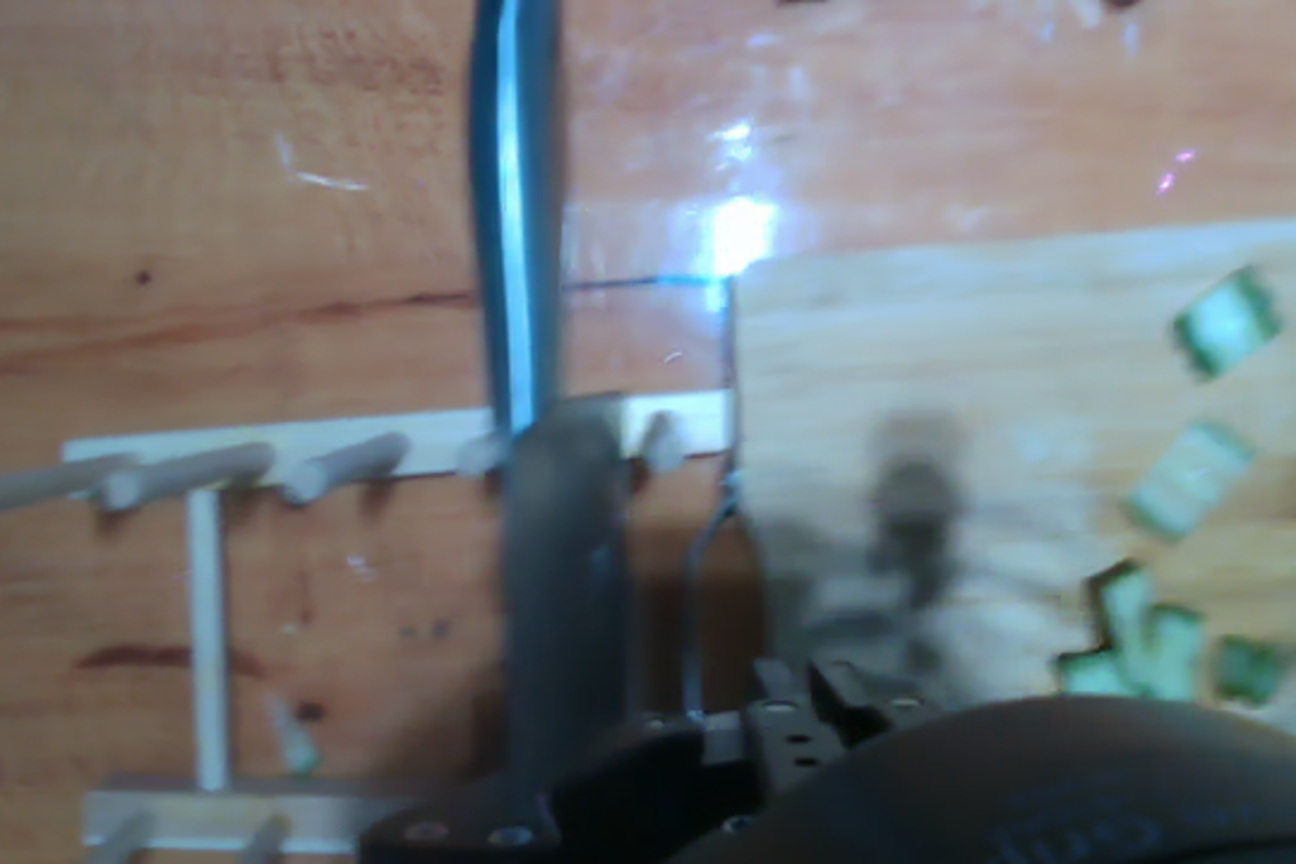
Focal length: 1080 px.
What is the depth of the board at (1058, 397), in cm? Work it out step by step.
True span ≈ 12.9 cm
Opposite edges: (1045, 239), (1079, 648)
Span in pixels = √((1079 − 1045)² + (648 − 239)²) = 410 px
Distance = focal length × true span / span in pixels = 1080 × 12.9 / 410 = 34.0 cm
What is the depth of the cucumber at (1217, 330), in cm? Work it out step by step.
True span ≈ 3.0 cm
Opposite edges: (1187, 351), (1271, 295)
Span in pixels = √((1271 − 1187)² + (351 − 295)²) = 101 px
Distance = focal length × true span / span in pixels = 1080 × 3.0 / 101 = 32.1 cm
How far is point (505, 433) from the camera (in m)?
0.27
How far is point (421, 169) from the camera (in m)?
0.36
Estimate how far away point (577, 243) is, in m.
0.36
